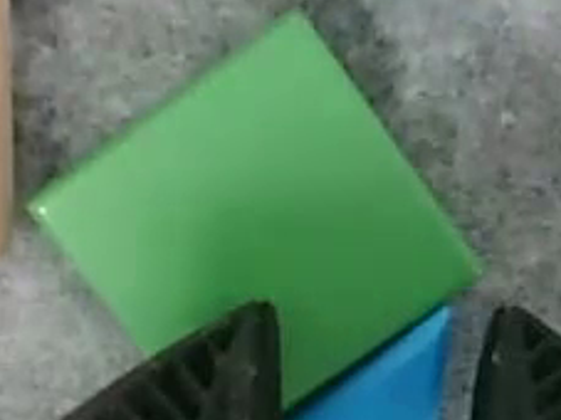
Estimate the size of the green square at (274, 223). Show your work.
Real size ~ 3.5 cm
Edges: (126, 330), (391, 140)
Size in the image = sqrt((391 - 126)**2 + (330 - 140)**2) = 326 px
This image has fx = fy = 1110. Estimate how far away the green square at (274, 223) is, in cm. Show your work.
Depth = focal length * real size / size in the image = 1110 * 3.5 / 326 = 11.9 cm
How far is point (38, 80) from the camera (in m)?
0.124
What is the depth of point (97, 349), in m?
0.128
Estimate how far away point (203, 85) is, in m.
0.117
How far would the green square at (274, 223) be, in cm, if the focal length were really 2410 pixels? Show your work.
Depth = focal length * real size / size in the image = 2410 * 3.5 / 326 = 25.9 cm
